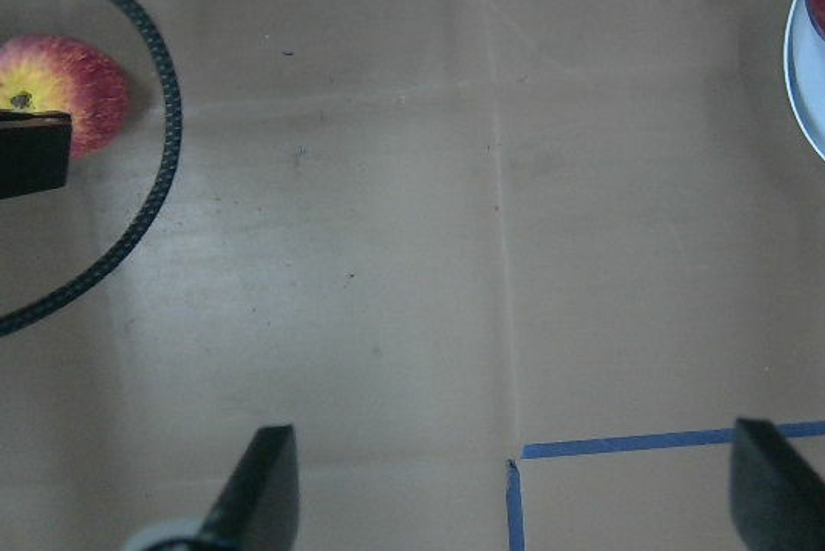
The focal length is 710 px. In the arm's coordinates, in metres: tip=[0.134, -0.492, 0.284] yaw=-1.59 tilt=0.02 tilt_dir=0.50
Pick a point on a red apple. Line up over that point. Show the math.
Red apple: pixel (40, 71)
Where the gripper would land: (481, 230)
Gap right in the picture ~ -0.229 m
Gap up in the picture ~ 0.100 m
Picture right, in the arm's axes = (cos(yaw), sin(yaw)) = (cos(-1.59), sin(-1.59)) = (-0.019, -1.000)
Picture up, in the arm's axes = (-sin(yaw), cos(yaw)) = (1.000, -0.019)
Move = gap right * picture right + gap up * picture up = -0.229 * (-0.019, -1.000) + 0.100 * (1.000, -0.019) = (0.104, 0.227) m
New position = tip + move = (0.134, -0.492) + (0.104, 0.227) = (0.238, -0.265) m
Distance to move = sqrt(0.104**2 + 0.227**2) = 0.250 m
Lined up before the move (within 0.02 m)? 0.250 >= 0.02, so no
